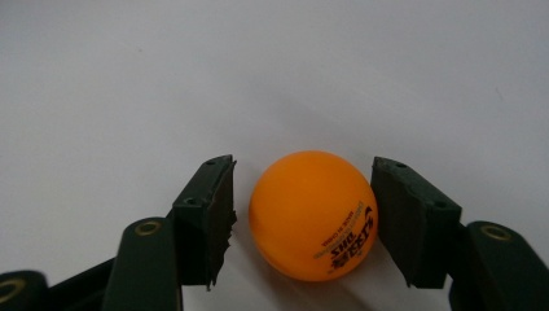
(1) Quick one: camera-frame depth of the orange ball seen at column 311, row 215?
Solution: Approx. 3.0 inches
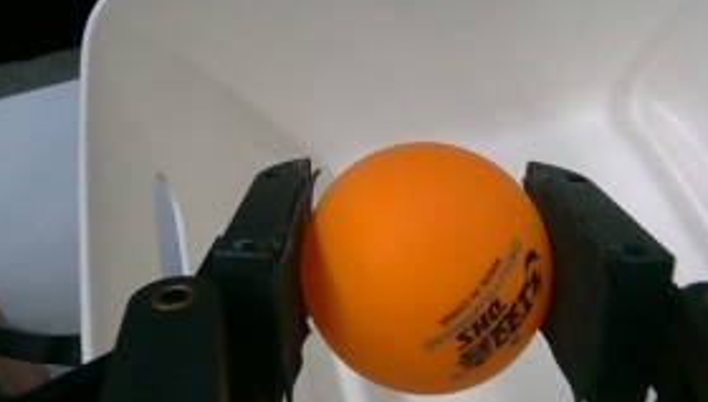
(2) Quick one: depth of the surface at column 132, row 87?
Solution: Approx. 6.4 inches
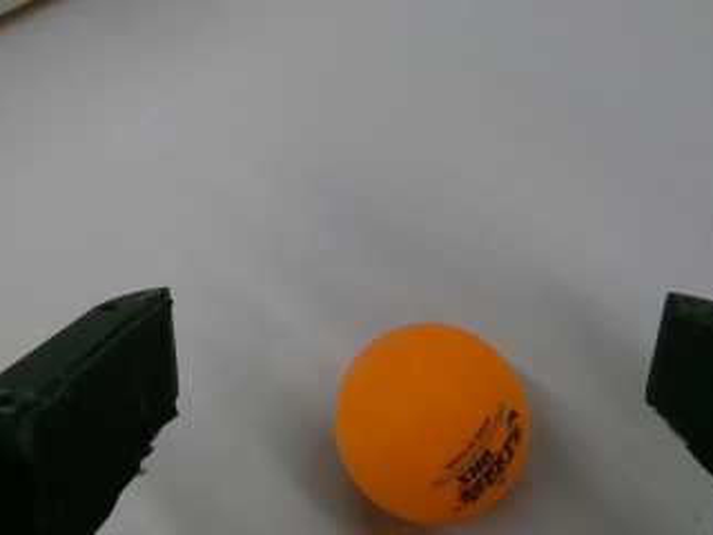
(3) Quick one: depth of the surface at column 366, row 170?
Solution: Approx. 6.5 inches
